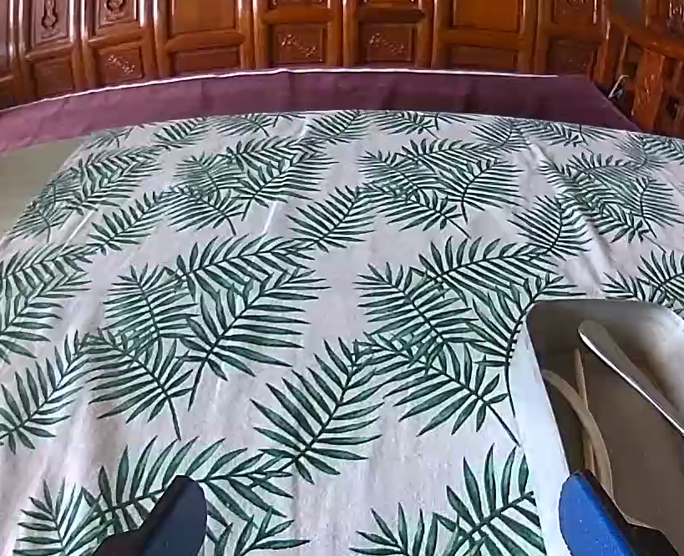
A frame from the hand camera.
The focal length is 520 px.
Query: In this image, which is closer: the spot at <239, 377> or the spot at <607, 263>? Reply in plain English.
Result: Closer: the spot at <239, 377>
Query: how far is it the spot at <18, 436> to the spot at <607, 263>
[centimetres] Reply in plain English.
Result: ~49.8cm
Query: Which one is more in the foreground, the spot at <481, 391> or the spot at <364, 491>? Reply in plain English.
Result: I'd say the spot at <364, 491>.
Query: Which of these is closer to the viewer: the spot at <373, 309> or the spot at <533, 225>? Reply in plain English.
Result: The spot at <373, 309> is nearer.
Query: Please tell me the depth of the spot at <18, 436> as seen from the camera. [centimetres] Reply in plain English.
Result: 29.3cm, roughly.
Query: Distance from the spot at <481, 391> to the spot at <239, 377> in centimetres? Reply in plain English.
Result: Approximately 16.0cm.
